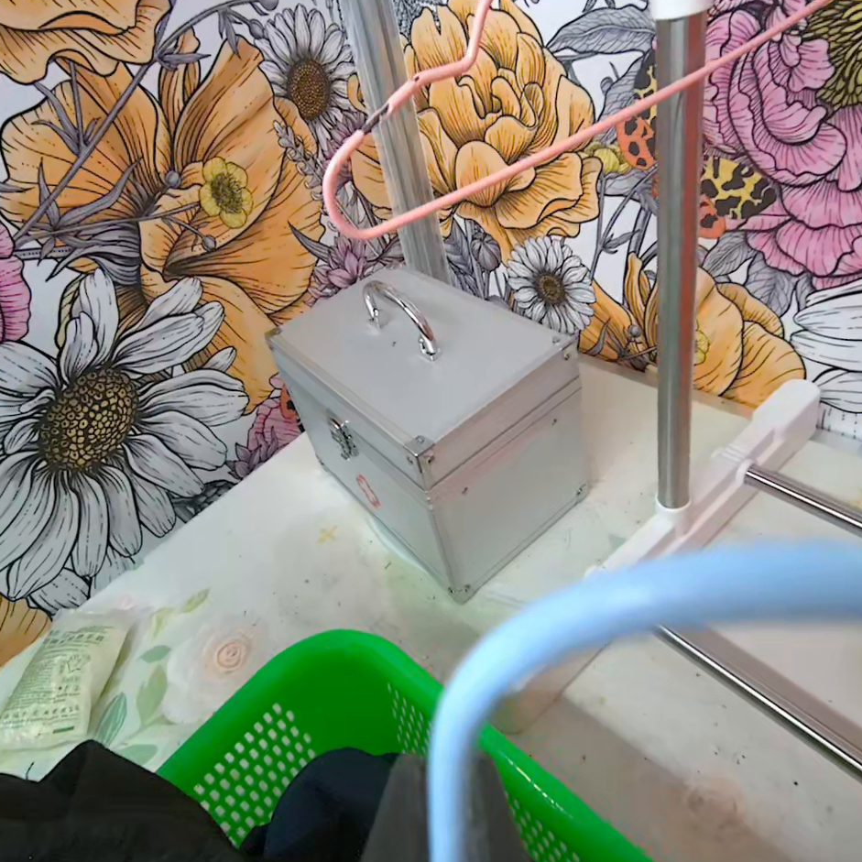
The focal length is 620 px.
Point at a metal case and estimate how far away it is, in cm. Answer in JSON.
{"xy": [434, 388], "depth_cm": 46.0}
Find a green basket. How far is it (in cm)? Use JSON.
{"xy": [343, 693], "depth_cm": 40.5}
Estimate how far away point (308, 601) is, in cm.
55.0
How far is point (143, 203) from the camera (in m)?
0.578
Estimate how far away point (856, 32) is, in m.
0.412
